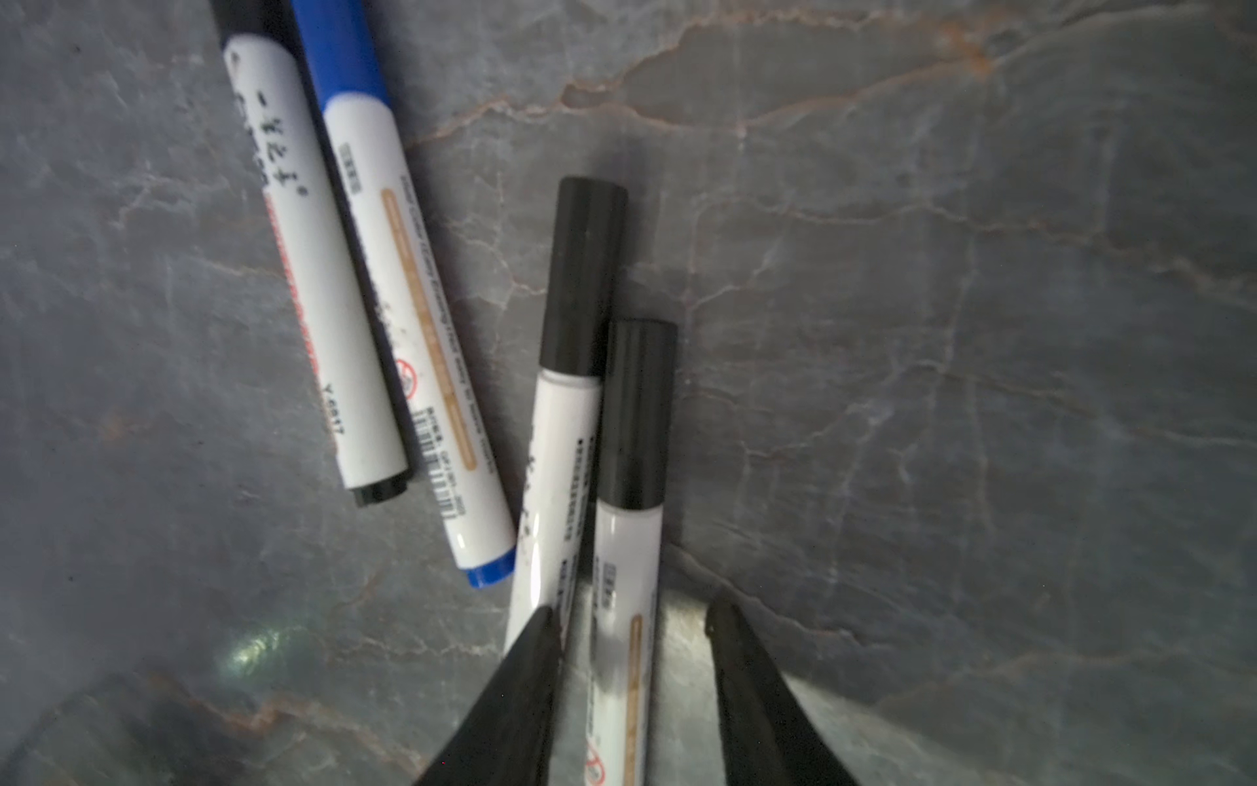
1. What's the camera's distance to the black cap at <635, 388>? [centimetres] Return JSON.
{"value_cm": 8}
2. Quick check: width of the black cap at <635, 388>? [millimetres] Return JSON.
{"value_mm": 13}
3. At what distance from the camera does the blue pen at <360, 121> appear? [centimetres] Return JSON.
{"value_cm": 9}
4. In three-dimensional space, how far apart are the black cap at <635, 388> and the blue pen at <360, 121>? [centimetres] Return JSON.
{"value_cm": 8}
